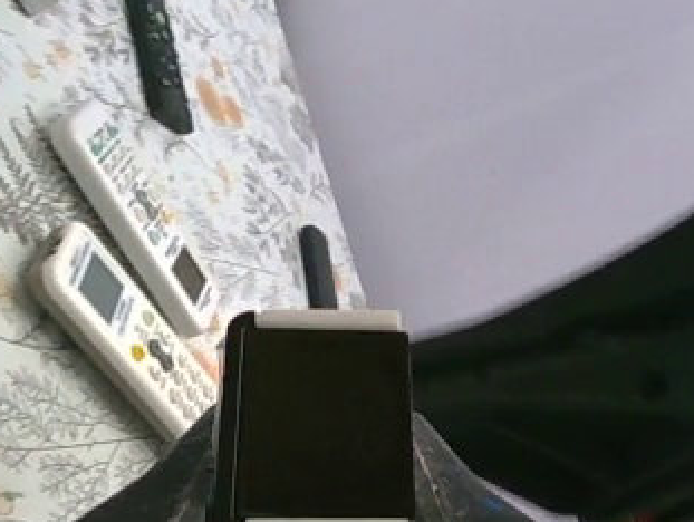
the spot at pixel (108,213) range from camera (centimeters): 43.6
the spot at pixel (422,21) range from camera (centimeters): 95.2
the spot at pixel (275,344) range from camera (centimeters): 10.5
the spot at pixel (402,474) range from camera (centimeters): 9.8
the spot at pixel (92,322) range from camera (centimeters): 37.2
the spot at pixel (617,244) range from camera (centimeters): 83.0
